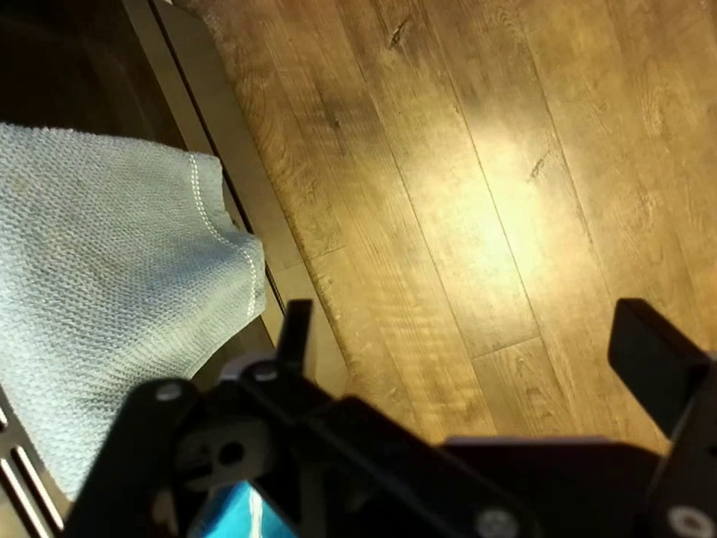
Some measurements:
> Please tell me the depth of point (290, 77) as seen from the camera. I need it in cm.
Around 106.6 cm
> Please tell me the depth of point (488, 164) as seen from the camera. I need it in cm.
Around 106.2 cm
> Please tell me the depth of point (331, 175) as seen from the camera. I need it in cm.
Around 109.7 cm
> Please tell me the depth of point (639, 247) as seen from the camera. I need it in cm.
Around 106.6 cm
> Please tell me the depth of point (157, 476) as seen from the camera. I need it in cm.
Around 8.7 cm
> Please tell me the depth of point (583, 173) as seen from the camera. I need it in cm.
Around 104.8 cm
